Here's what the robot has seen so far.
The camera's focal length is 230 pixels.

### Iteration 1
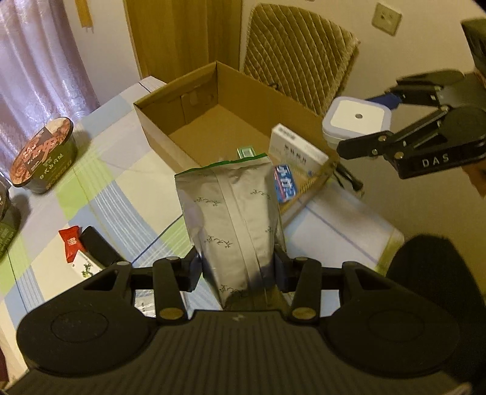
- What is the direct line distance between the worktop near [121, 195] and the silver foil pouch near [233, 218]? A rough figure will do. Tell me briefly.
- Roughly 0.38m in a straight line.
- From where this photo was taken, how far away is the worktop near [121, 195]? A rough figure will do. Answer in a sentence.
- I'd estimate 0.41m.
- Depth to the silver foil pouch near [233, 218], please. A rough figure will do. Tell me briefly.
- About 0.12m.

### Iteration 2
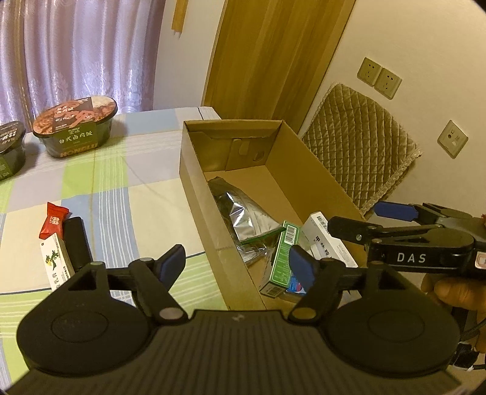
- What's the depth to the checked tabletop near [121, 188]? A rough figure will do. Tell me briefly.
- About 0.41m from the camera.
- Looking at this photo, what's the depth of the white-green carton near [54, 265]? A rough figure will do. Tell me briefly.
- Roughly 0.24m.
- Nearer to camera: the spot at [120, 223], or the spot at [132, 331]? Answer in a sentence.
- It looks like the spot at [132, 331] is nearer.
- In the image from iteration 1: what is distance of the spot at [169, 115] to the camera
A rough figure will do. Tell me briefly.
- About 0.46m.
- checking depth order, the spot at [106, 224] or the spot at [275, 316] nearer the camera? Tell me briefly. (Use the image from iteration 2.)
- Closer: the spot at [275, 316]
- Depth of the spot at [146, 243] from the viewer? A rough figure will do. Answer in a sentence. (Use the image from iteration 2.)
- I'd estimate 0.36m.
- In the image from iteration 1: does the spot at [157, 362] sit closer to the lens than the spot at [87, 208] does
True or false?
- true
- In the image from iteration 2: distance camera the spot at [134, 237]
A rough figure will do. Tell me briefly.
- About 0.36m from the camera.
